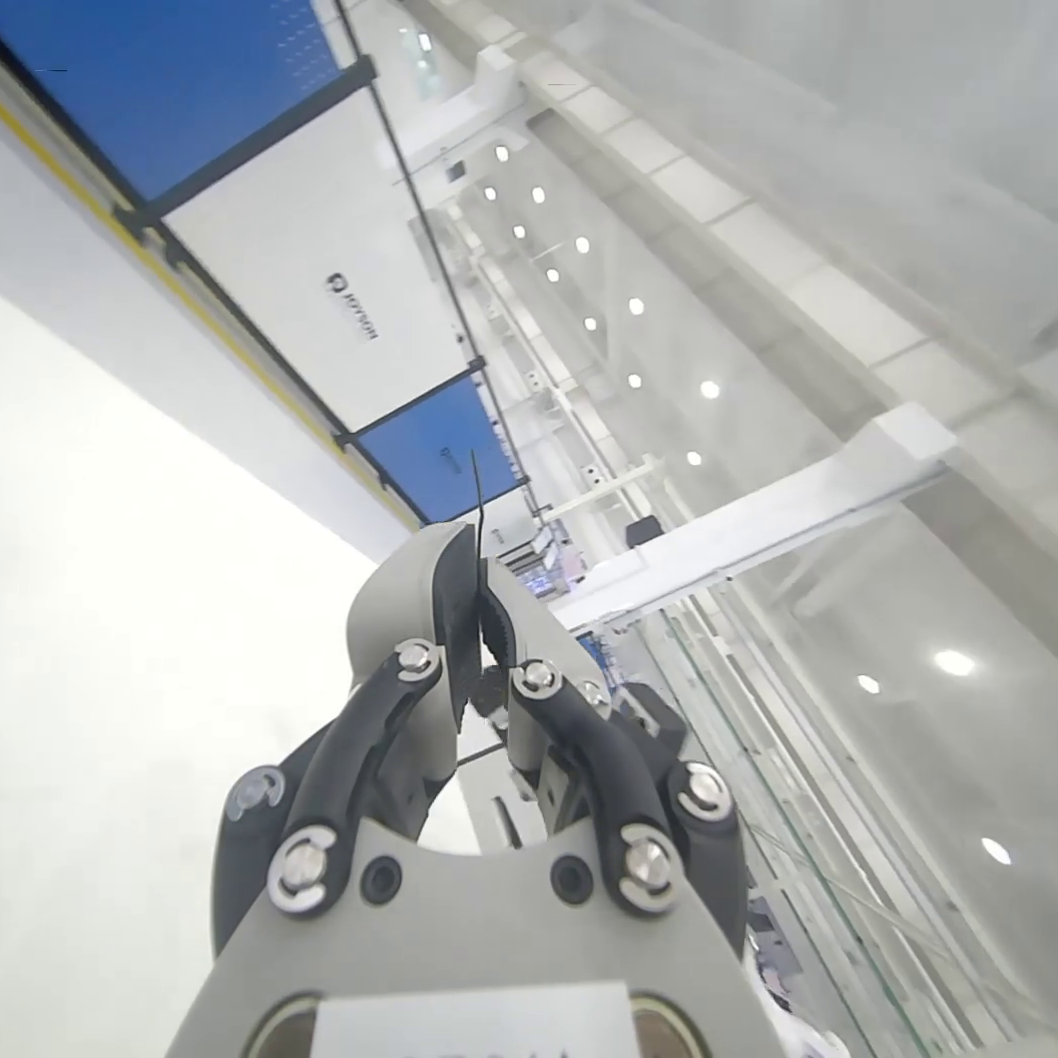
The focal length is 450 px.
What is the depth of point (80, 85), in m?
1.399
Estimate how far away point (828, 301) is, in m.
3.066
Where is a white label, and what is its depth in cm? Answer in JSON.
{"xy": [357, 1023], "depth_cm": 5.4}
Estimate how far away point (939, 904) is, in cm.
382.4
